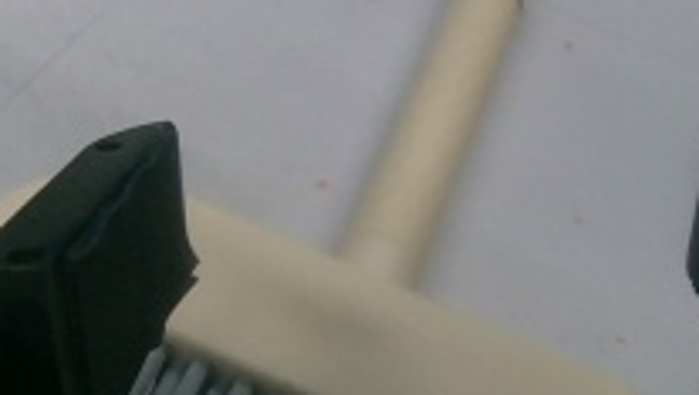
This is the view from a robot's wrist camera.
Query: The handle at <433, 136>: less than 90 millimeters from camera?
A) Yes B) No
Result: B
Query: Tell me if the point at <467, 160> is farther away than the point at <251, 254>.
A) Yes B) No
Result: A
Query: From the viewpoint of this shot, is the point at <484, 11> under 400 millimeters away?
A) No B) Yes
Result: B
